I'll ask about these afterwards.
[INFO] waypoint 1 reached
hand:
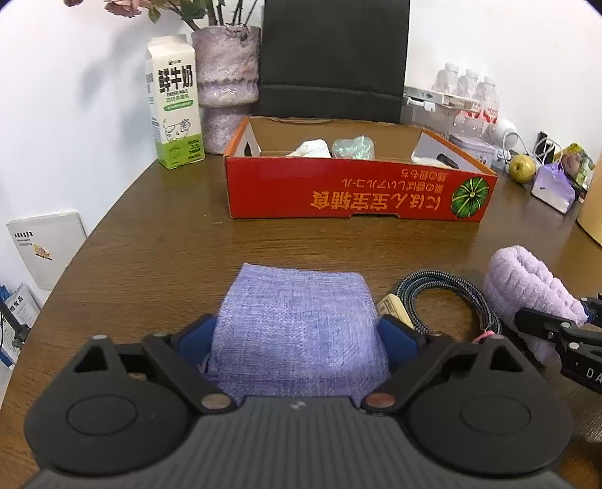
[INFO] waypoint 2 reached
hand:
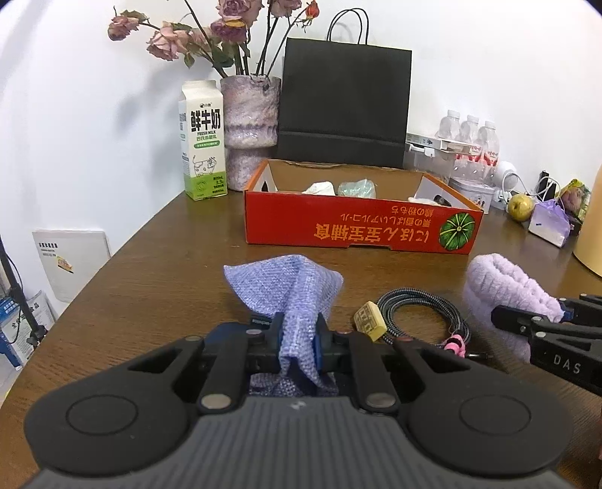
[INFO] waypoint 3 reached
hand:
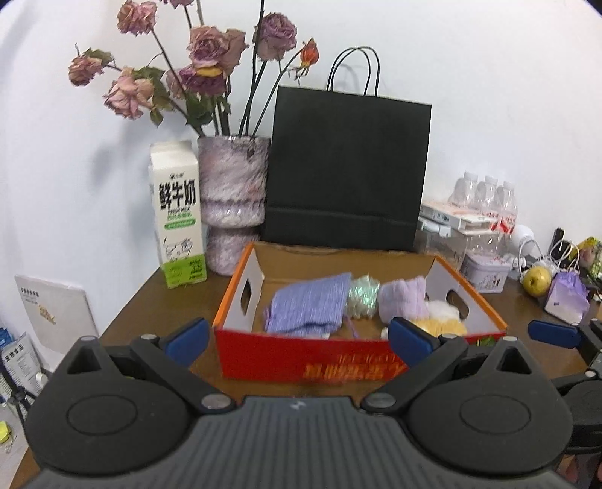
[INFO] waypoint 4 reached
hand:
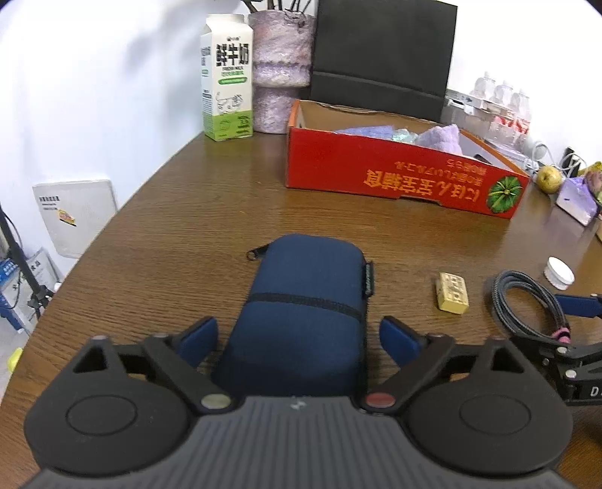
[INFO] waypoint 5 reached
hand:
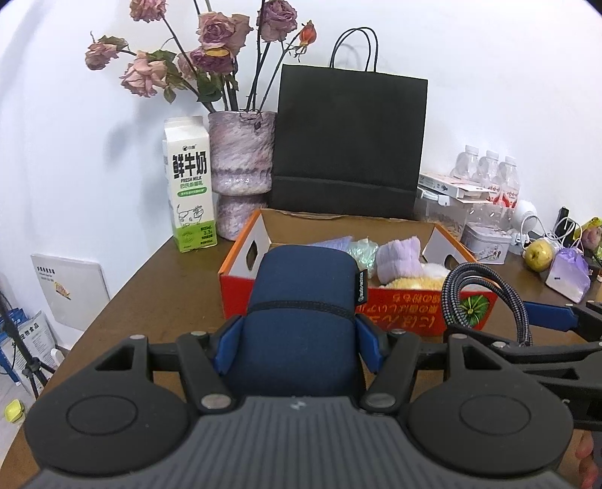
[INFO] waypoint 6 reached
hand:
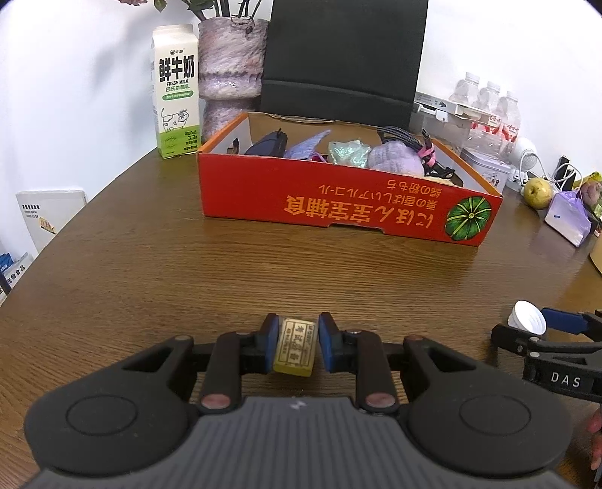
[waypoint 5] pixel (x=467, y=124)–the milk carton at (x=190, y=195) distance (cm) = 59.8
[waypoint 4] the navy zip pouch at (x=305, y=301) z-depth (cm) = 14.6
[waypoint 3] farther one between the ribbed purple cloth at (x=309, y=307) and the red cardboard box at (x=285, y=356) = ribbed purple cloth
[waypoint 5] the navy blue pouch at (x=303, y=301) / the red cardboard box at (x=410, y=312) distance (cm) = 19.2
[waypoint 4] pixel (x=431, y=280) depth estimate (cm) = 21.2
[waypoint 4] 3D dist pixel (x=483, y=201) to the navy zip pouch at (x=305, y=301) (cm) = 30.0
